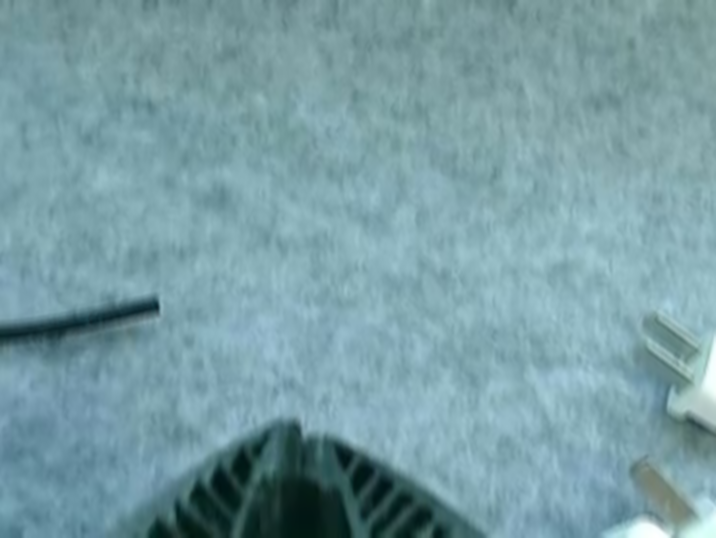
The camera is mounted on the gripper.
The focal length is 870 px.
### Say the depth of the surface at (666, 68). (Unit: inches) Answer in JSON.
{"value_in": 12.1}

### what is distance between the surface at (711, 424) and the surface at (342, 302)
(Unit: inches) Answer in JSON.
{"value_in": 3.9}

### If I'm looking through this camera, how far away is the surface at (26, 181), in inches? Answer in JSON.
{"value_in": 8.8}

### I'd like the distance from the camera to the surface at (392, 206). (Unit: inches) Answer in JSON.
{"value_in": 9.6}

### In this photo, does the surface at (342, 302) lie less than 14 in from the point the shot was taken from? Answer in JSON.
{"value": true}

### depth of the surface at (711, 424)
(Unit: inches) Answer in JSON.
{"value_in": 8.7}

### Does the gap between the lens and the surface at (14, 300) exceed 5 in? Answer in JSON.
{"value": true}

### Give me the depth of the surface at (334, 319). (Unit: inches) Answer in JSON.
{"value_in": 8.6}

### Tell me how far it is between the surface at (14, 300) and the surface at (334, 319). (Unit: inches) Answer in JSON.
{"value_in": 3.0}

